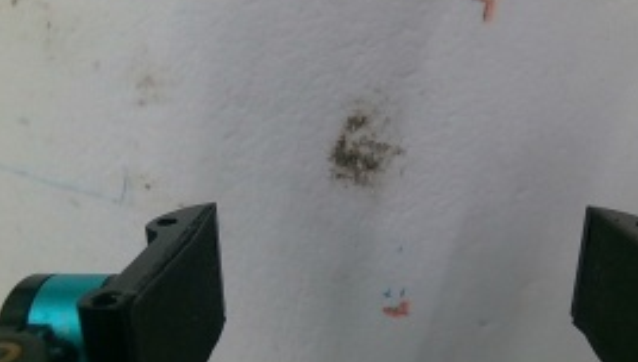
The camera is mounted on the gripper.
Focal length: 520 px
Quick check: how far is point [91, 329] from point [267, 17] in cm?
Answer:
about 11.7 centimeters
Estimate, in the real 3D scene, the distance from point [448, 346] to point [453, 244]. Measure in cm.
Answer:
about 3.6 centimeters
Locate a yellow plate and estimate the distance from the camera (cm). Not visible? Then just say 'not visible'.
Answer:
not visible
